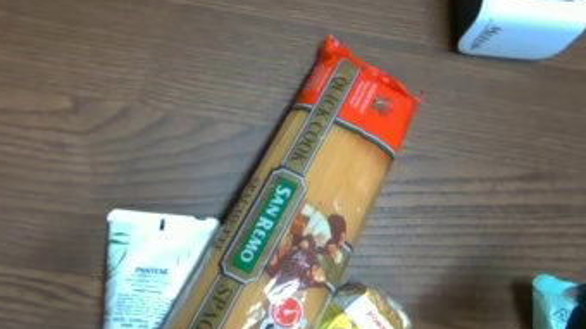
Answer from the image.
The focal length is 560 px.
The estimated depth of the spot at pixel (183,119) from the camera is 16.0 inches.
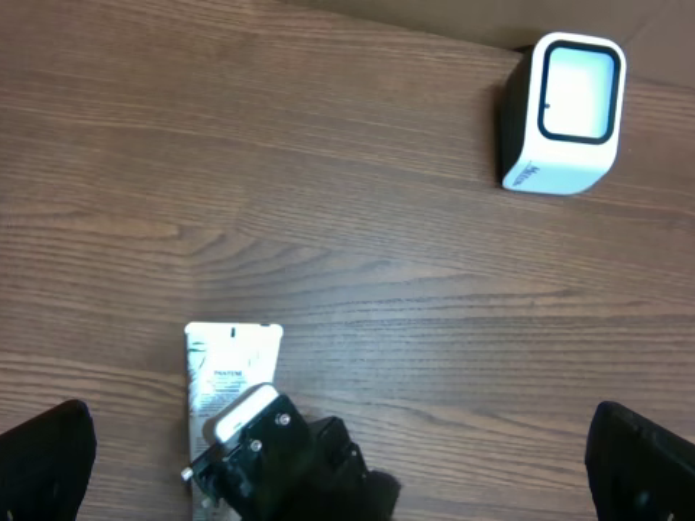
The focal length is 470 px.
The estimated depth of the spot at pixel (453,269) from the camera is 17.1 inches.
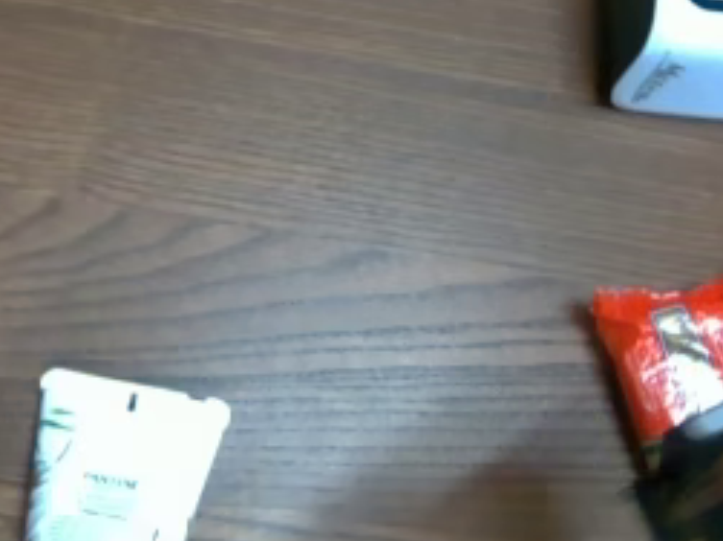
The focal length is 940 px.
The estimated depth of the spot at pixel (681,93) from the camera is 17.9 inches.
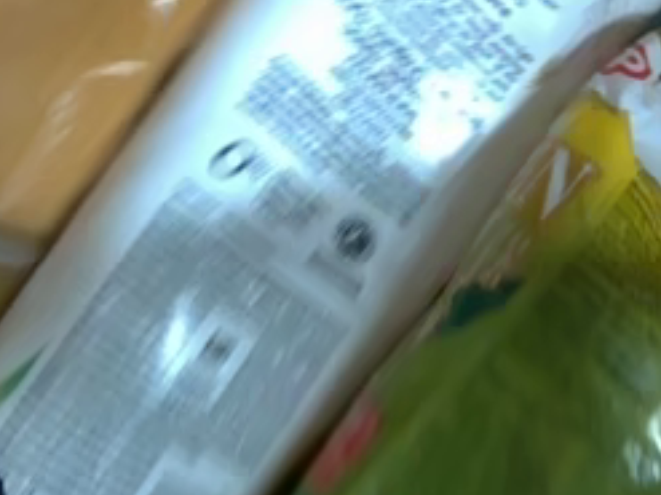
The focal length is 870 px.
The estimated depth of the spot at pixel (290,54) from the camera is 5.6 inches.
